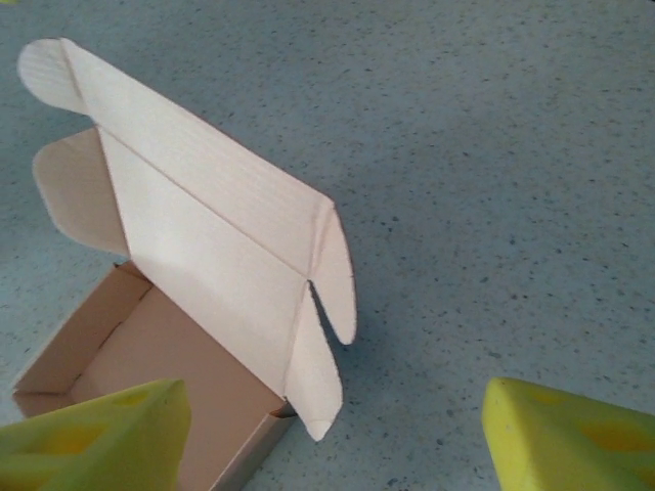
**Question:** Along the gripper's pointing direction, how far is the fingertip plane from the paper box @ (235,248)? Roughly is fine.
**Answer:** About 9 cm, forward only.

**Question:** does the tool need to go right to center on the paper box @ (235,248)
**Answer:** no

